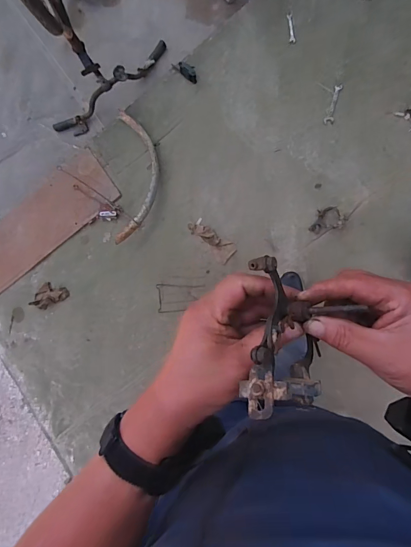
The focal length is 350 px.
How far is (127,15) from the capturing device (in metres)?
1.354

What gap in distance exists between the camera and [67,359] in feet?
4.547

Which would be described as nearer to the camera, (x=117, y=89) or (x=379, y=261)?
(x=379, y=261)

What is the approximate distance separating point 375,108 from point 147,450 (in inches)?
52.02

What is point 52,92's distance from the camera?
1408 millimetres

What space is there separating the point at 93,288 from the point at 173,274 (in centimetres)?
33.5

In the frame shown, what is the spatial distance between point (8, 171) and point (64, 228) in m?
0.344

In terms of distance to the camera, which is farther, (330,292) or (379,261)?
(379,261)

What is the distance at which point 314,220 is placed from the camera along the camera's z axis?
121.3 cm

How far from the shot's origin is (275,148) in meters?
1.256

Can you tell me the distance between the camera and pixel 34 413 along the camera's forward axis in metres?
1.423

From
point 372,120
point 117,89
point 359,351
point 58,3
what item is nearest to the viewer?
point 359,351

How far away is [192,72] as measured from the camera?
1.303 m

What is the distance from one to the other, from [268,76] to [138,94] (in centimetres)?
48.6

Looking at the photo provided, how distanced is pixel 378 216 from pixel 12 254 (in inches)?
54.59

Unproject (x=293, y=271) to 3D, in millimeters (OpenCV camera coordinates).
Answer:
(288, -6, 1165)

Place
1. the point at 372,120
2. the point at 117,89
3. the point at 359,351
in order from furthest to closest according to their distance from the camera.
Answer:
1. the point at 117,89
2. the point at 372,120
3. the point at 359,351

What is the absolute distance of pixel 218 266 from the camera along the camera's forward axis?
1272mm

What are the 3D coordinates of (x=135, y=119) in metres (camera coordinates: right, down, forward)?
(-0.263, -0.584, 1.328)

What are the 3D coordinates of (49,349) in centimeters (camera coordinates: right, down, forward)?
(-61.6, 30.1, 140.1)

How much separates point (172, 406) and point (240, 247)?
3.357ft

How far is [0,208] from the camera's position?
1.441 metres
